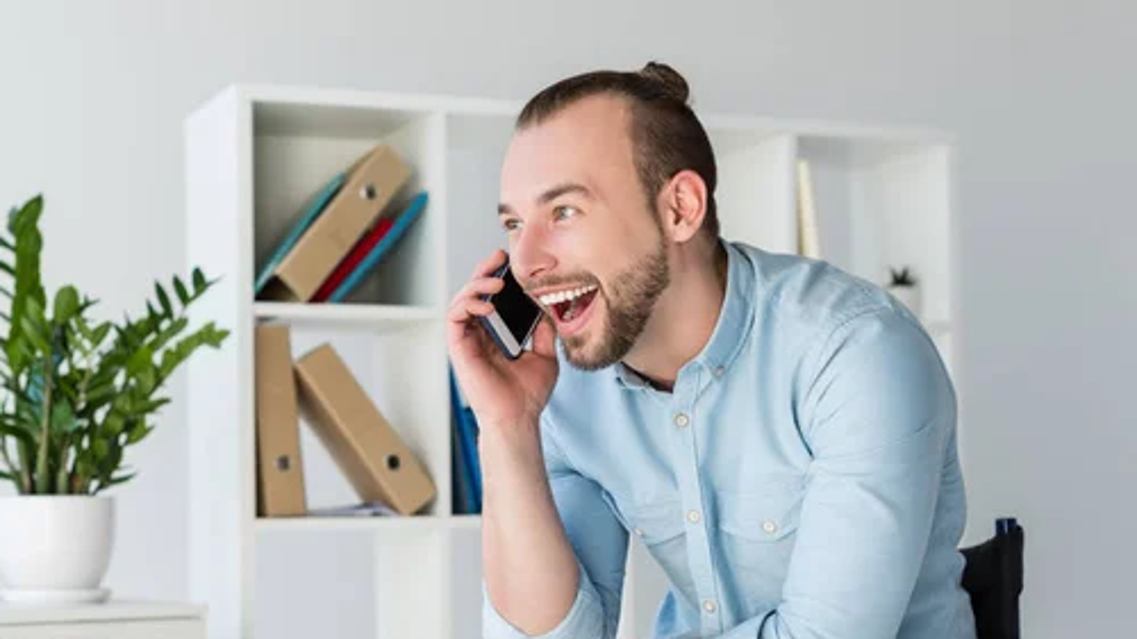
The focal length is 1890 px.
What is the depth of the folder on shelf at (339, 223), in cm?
315.8
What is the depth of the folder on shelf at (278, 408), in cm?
310.7
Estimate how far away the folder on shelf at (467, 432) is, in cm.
326.4
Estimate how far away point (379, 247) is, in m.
3.21
